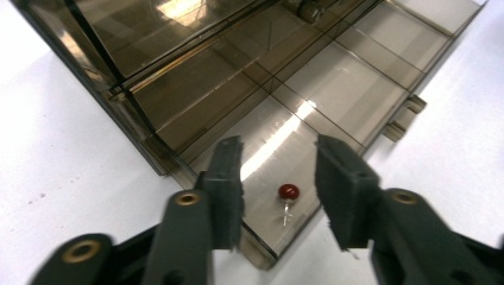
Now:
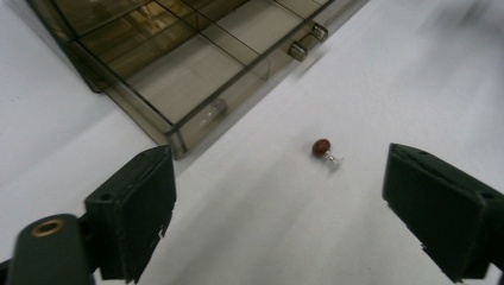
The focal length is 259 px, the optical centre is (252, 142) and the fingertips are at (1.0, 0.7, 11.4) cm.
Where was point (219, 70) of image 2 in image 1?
[295, 144]
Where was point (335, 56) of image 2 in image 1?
[426, 124]
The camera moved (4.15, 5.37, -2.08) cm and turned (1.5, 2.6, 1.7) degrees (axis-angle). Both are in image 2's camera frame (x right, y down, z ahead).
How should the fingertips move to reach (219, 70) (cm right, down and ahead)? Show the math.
Same point in image 1: (295, 144)
Lens distortion: small
With the camera's turn undone = (295, 144) rotated by (-1.5, -2.6, -1.7) degrees = (283, 150)
Disparity in y = 150 - 70 = 80 px
Pixels from centre = 150 - 142 = 8 px
Depth = (focal length * move down - pixels from centre * move ahead) / disparity = (259 * 5.37 - 8 * (-2.08)) / 80 = (1390.83 - (-16.64)) / 80 = 1407.47 / 80 = 17.6 cm
Right of the camera = (x - centre x) * depth / focal length = (219 - 252) * 17.6 / 259 = -2.2 cm
Down from the camera = (y - centre y) * depth / focal length = (70 - 142) * 17.6 / 259 = -4.9 cm
Offset = (right, down, depth) - fingertips = (-2.2, -4.9, 17.6) - (1.0, 0.7, 11.4) = (-3.2, -5.6, 6.2) cm
Is that point where the fingertips would close? no
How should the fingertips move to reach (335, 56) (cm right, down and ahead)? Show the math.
Same point in image 1: (426, 124)
Lens distortion: small
With the camera's turn undone = (426, 124) rotated by (-1.5, -2.6, -1.7) degrees = (409, 126)
Disparity in x = 409 - 335 = 74 px
Pixels from centre = 409 - 252 = 157 px
Depth = (focal length * move right - pixels from centre * move ahead) / disparity = (259 * 4.15 - 157 * (-2.08)) / 74 = (1074.85 - (-326.56)) / 74 = 1401.41 / 74 = 18.9 cm
Right of the camera = (x - centre x) * depth / focal length = (335 - 252) * 18.9 / 259 = 6.1 cm
Down from the camera = (y - centre y) * depth / focal length = (56 - 142) * 18.9 / 259 = -6.3 cm
Offset = (right, down, depth) - fingertips = (6.1, -6.3, 18.9) - (1.0, 0.7, 11.4) = (5.1, -7.0, 7.5) cm
Is that point where the fingertips would close? no
